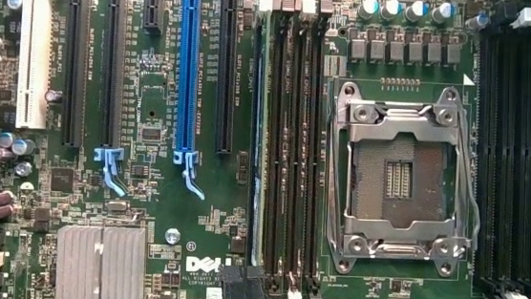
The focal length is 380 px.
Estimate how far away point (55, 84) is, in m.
0.21
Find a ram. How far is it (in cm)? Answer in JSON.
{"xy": [256, 147], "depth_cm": 19.8}
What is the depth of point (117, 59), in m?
0.20
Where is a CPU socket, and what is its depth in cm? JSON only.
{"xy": [397, 175], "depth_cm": 20.4}
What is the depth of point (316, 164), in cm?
20.2
